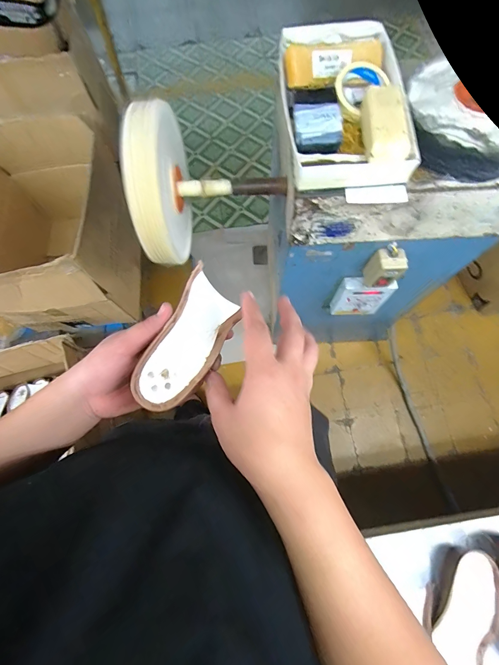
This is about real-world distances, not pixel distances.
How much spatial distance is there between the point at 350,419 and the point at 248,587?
1257mm

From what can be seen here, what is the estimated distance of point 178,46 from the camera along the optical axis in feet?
6.73

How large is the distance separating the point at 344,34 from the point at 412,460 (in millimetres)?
1400

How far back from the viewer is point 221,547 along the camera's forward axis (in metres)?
0.22

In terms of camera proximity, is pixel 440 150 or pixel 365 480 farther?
pixel 365 480

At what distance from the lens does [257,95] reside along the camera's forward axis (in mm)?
1907

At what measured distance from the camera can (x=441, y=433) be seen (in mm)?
1402

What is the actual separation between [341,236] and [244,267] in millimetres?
1074

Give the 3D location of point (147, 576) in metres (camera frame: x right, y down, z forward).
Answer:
(-0.055, 0.132, 0.175)

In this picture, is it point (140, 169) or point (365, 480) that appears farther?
point (365, 480)

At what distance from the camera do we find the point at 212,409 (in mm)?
313

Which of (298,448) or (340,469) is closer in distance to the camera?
(298,448)

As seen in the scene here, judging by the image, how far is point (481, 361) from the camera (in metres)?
1.42

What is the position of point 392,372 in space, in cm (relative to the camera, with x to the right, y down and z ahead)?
(62.2, 17.5, 138.7)

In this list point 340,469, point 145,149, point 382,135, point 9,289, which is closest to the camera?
point 382,135

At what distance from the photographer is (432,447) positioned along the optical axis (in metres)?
1.39

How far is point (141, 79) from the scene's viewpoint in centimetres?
209.2

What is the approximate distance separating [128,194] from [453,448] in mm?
1556

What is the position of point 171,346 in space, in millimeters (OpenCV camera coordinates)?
(-86, 16, 349)

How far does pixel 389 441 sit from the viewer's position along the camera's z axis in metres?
1.34

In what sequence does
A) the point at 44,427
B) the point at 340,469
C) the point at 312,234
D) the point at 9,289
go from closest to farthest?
the point at 44,427 → the point at 312,234 → the point at 9,289 → the point at 340,469

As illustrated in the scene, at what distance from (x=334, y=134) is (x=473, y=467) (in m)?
1.46

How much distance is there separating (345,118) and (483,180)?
250mm
